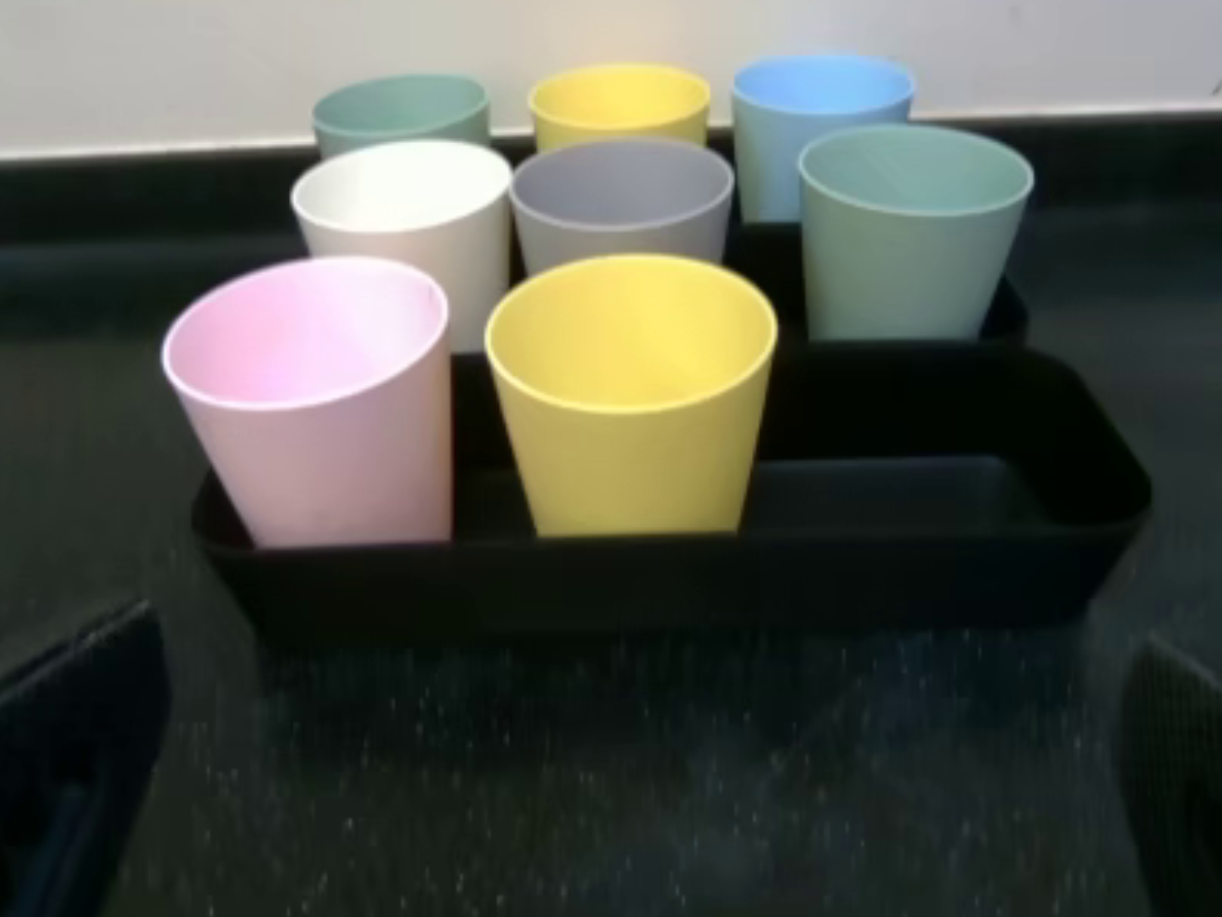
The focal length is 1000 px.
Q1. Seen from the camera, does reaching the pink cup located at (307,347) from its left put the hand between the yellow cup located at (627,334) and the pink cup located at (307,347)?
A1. No

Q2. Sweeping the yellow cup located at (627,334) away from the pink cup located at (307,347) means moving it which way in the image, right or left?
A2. Right

